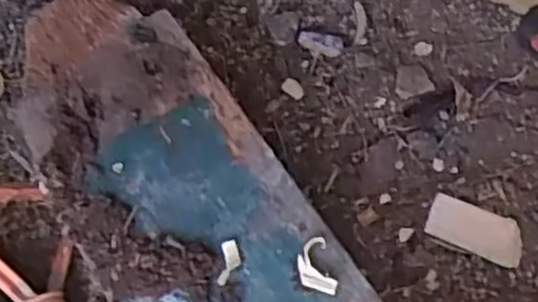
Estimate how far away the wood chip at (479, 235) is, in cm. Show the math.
Edge pixels: (429, 211), (522, 248)
Actual size ~ 6.0 cm
Size in pixels = sqrt((522 - 429)**2 + (248 - 211)**2) = 100 px
Focal length ~ 720 px
Distance = focal length * actual size / size in pixels = 720 * 6.0 / 100 = 43.2 cm
